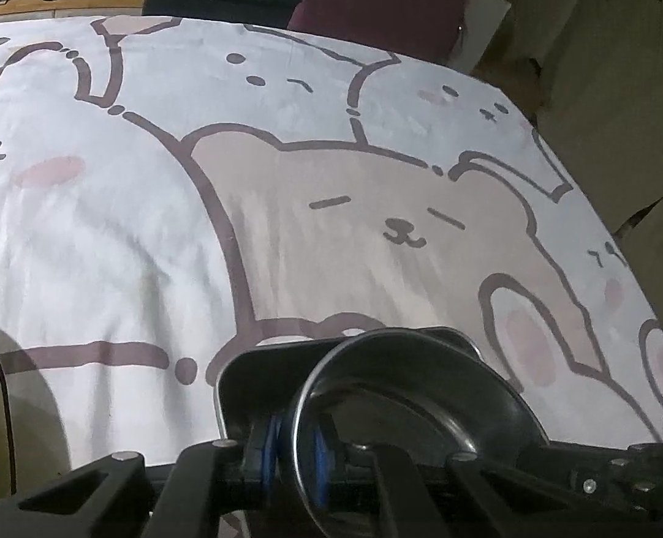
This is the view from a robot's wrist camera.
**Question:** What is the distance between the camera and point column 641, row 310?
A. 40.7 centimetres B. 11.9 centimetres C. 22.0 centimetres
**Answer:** A

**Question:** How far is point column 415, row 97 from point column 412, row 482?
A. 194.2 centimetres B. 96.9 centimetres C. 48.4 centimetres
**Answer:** C

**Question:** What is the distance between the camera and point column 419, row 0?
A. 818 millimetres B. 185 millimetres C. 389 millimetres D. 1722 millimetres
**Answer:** D

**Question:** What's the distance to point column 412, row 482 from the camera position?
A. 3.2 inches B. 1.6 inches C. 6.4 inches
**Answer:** A

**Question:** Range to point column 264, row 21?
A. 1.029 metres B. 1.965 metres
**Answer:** A

